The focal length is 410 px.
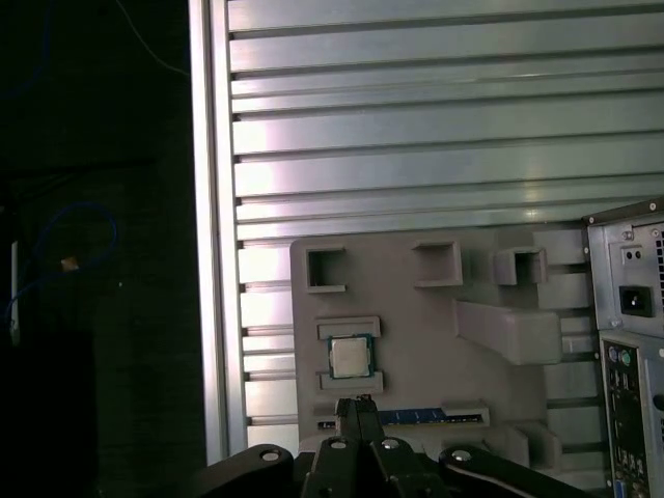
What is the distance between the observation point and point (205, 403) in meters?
0.370

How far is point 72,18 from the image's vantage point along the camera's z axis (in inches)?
51.16

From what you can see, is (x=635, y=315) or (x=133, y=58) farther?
(x=133, y=58)

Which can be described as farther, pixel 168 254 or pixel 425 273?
pixel 168 254

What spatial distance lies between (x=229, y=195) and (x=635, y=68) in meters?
0.399

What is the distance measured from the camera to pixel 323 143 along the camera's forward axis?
38.3 cm

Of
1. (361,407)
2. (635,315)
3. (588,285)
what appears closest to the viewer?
(361,407)

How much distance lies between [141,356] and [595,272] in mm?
1222

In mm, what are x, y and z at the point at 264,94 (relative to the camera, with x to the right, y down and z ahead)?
(-65, -152, 389)

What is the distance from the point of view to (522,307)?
1.198ft

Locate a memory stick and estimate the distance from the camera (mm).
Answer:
[432, 418], 341 mm

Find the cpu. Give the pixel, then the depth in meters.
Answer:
[351, 357], 0.351 meters

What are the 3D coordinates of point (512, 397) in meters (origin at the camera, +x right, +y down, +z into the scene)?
(0.159, 0.127, 0.360)

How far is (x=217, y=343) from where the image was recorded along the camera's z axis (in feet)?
1.223

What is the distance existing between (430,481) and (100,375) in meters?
1.382

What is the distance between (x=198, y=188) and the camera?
1.252 feet

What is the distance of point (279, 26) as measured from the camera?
39.0cm

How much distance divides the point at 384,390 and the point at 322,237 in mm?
148

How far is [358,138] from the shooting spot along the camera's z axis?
0.383 meters
